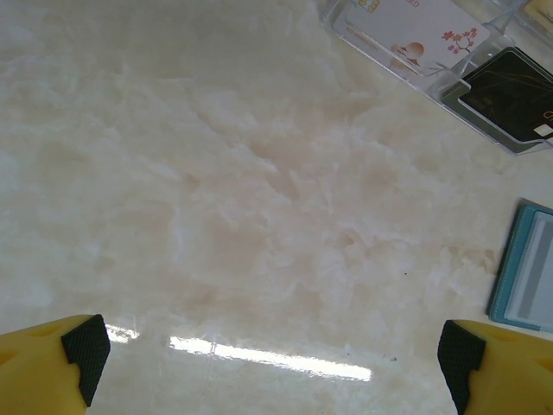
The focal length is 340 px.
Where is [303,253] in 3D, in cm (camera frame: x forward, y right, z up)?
(25.1, 2.4, -3.2)

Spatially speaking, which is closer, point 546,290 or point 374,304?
point 374,304

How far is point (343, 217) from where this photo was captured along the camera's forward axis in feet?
0.837

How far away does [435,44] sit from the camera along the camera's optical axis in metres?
0.226

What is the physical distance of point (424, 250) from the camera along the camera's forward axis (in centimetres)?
27.3

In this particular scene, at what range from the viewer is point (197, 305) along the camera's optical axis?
238 millimetres

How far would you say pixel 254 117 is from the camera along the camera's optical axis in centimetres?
23.4

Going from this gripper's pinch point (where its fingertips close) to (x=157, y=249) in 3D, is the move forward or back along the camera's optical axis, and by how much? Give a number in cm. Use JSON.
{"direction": "forward", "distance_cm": 13.5}

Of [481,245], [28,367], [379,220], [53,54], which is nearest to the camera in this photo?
[28,367]

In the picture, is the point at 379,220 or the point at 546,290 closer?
the point at 379,220

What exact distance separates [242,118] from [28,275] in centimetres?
17.1

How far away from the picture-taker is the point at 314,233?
25.1 cm

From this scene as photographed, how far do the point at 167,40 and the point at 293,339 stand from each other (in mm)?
226

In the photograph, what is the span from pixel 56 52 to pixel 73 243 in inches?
4.66

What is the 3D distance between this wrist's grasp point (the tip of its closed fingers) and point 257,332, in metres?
0.165

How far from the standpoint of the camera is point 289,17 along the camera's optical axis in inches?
9.17

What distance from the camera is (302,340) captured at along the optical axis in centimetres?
25.7

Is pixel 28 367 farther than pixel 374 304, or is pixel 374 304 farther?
pixel 374 304

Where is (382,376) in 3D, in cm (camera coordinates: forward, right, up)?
(27.5, 9.1, -13.5)

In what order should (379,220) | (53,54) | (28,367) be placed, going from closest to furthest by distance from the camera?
(28,367)
(53,54)
(379,220)

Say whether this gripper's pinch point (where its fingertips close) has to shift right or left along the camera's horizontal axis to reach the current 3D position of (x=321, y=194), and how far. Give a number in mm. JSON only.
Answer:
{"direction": "right", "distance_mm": 37}

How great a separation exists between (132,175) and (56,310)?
0.100 m

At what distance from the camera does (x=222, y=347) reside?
24.4 centimetres

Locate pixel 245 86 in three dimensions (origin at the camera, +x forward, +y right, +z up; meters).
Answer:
(0.231, -0.017, 0.085)

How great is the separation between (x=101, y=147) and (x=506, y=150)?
31.2cm

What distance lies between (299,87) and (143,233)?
0.146m

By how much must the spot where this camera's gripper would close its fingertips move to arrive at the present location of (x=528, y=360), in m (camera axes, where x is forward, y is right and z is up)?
(-0.027, 0.051, 0.004)
